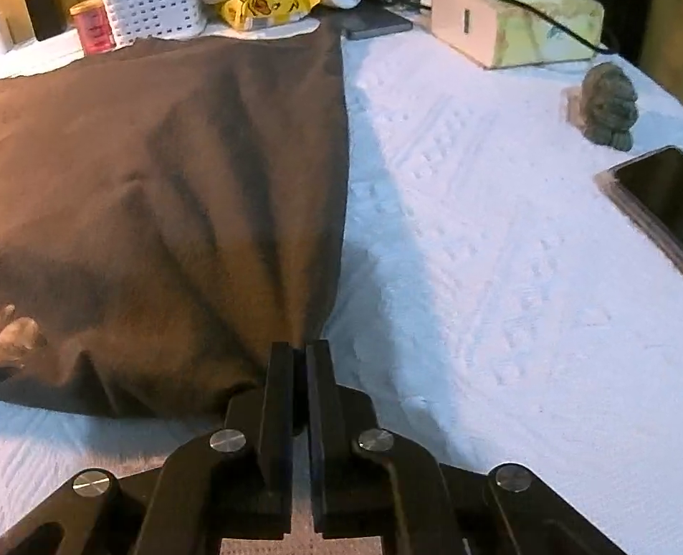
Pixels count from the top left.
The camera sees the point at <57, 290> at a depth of 0.145 metres.
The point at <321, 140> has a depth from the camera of 0.207 metres.
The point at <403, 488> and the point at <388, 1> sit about 0.452 metres from each other.
